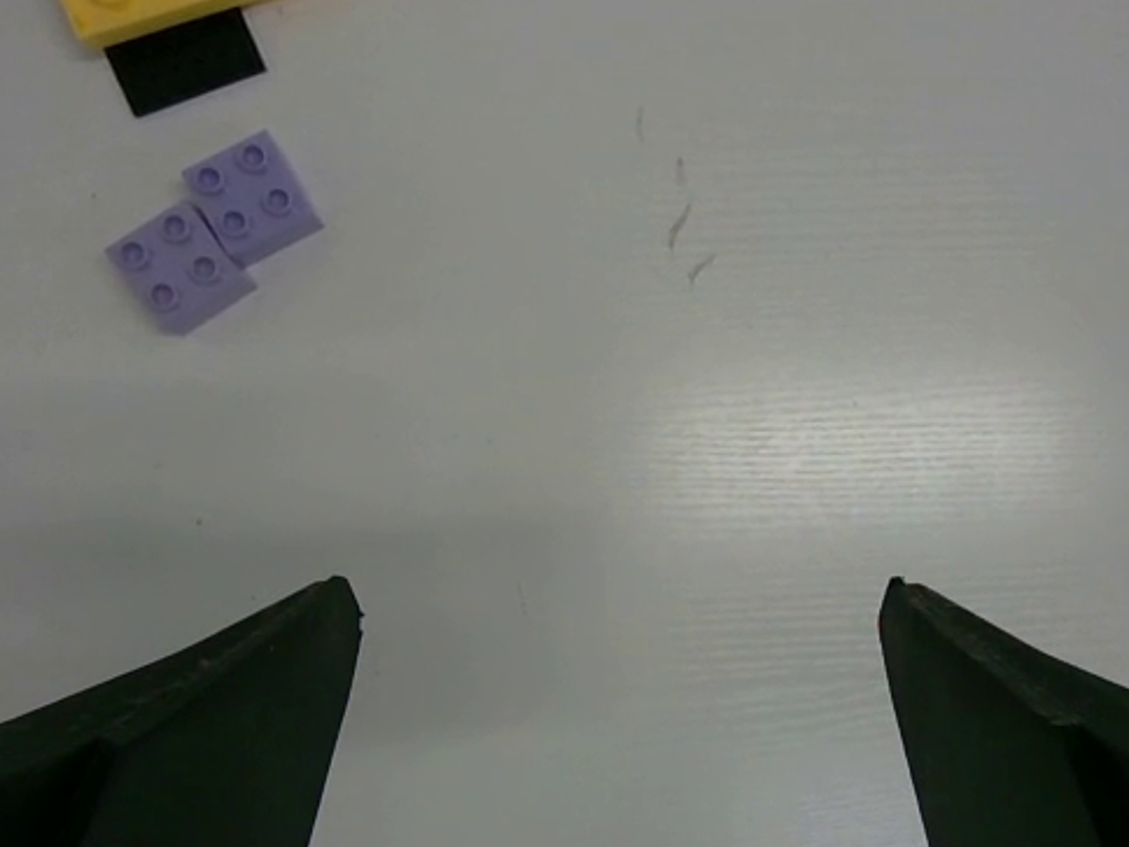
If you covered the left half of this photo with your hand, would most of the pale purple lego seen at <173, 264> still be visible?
no
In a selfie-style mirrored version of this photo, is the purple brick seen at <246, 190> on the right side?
yes
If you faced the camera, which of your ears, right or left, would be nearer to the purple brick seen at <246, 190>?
right
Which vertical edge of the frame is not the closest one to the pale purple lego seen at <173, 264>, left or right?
right
